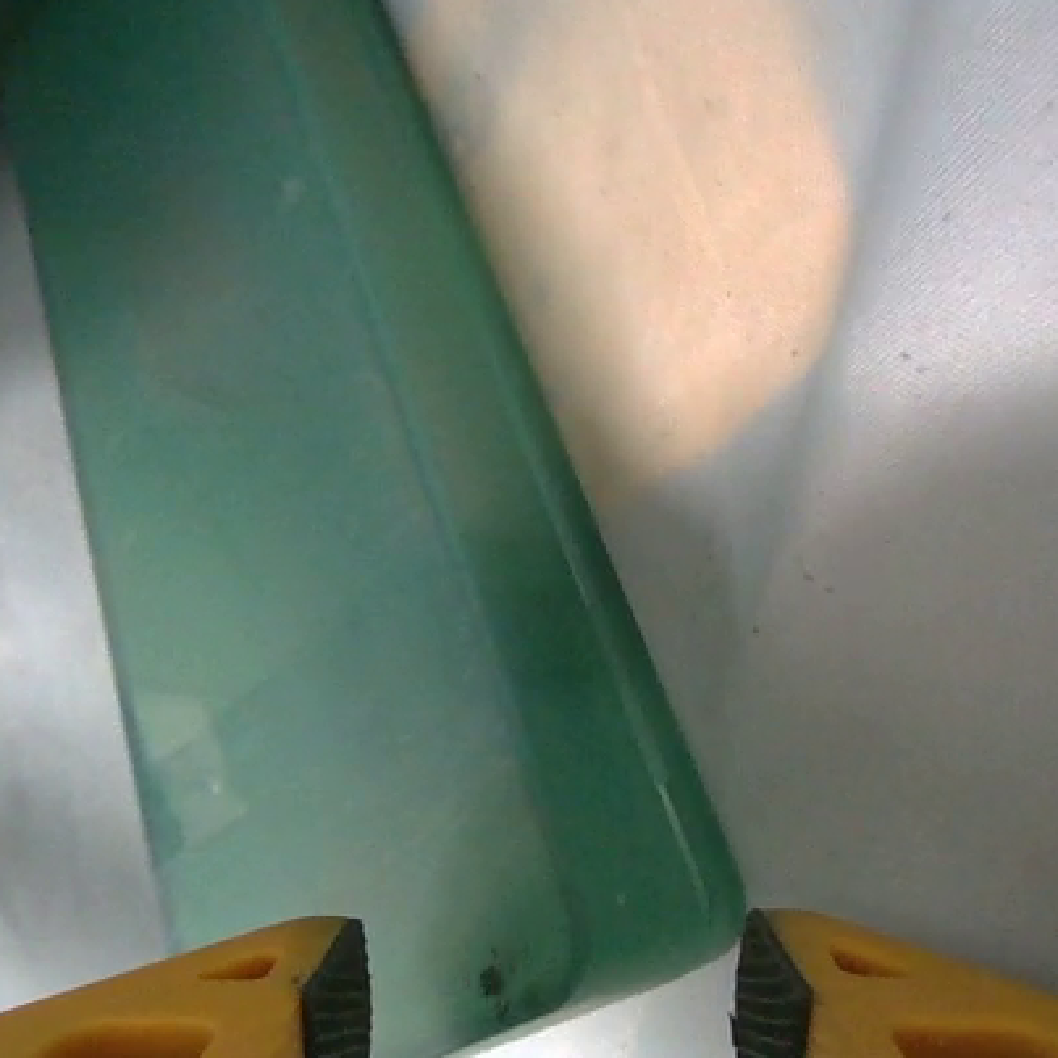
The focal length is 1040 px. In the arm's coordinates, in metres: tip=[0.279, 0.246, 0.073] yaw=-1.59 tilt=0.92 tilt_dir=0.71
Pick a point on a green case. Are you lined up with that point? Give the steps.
Green case: pixel (345, 544)
Spot straight below the gripper: (560, 961)
Gap right in the picture ≈ -0.028 m
Gap up in the picture ≈ 0.041 m
Picture right, in the arm's axes = (cos(yaw), sin(yaw)) = (cos(-1.59), sin(-1.59)) = (-0.019, -1.000)
Picture up, in the arm's axes = (-sin(yaw), cos(yaw)) = (1.000, -0.019)
Move = gap right × picture right + gap up × picture up = -0.028 × (-0.019, -1.000) + 0.041 × (1.000, -0.019) = (0.042, 0.027) m
Target = tip + move = (0.279, 0.246) + (0.042, 0.027) = (0.321, 0.273) m
Length of the move = √(0.042² + 0.027²) = 0.050 m
Lined up (within 0.02 m)? 0.050 ≥ 0.02, so no
